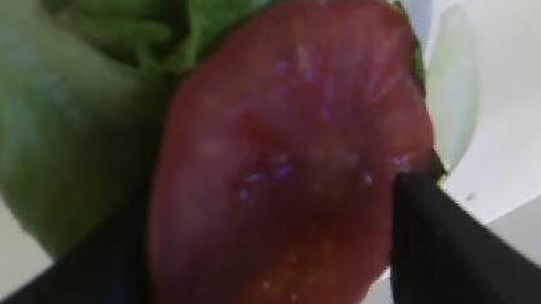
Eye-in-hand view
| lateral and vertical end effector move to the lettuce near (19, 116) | Left: 4.2 cm / up: 2.7 cm |
